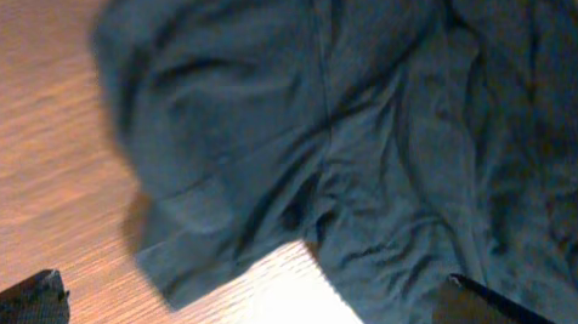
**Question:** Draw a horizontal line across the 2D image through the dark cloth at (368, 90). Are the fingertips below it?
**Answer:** Yes.

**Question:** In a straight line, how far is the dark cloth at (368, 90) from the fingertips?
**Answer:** The gap is 185 millimeters.

